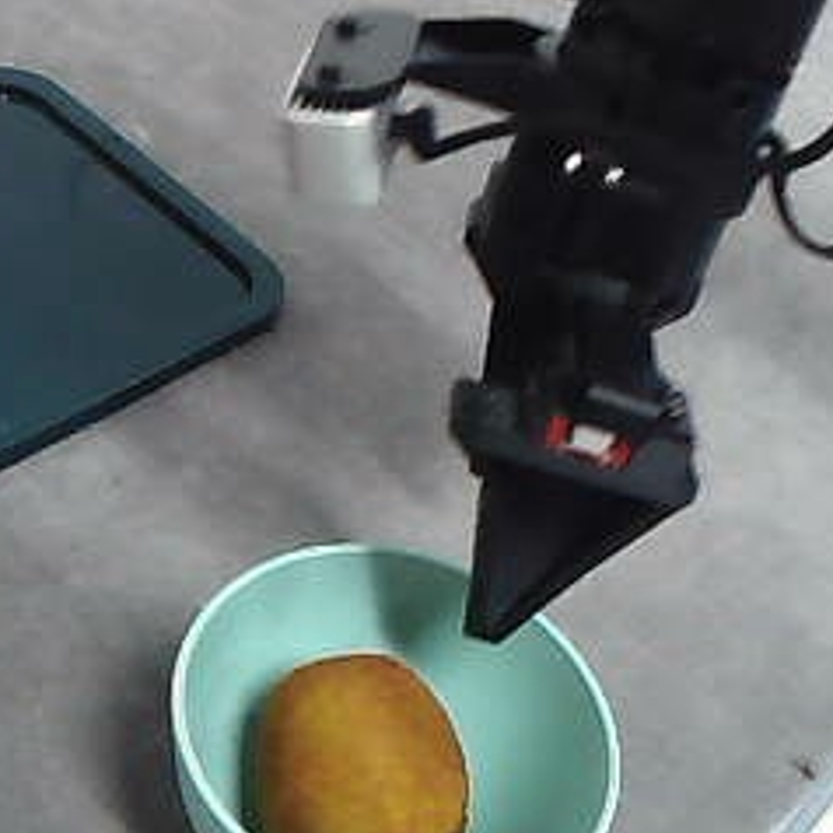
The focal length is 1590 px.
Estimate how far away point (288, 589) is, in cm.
44.6
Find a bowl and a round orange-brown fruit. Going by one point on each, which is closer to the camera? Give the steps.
Bowl: pixel (526, 705), depth ≈ 45.3 cm
Round orange-brown fruit: pixel (362, 768), depth ≈ 41.2 cm
Depths: 41.2 < 45.3
Closer: round orange-brown fruit
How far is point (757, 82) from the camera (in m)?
0.368
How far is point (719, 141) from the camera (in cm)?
37.6
